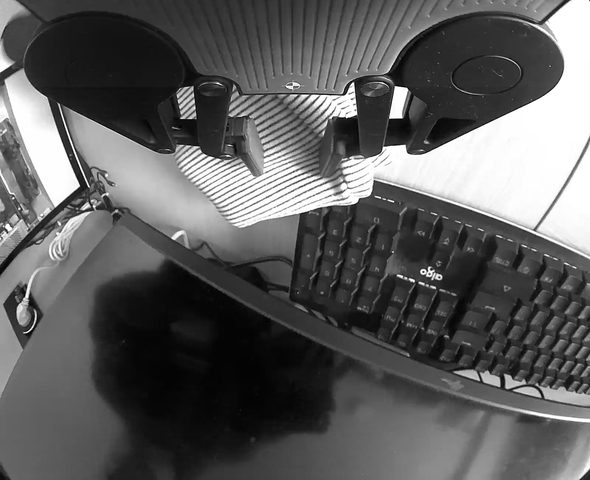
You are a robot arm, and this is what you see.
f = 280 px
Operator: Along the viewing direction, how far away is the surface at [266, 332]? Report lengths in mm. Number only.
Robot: 194
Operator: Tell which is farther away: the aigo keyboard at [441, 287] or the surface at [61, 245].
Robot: surface at [61, 245]
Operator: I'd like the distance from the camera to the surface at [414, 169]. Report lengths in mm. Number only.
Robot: 175
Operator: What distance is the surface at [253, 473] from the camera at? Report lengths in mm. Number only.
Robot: 125
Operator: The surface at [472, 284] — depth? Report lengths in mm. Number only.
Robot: 168
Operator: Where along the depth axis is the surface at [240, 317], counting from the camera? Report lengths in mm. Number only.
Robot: 202
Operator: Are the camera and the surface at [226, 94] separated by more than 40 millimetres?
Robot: Yes.
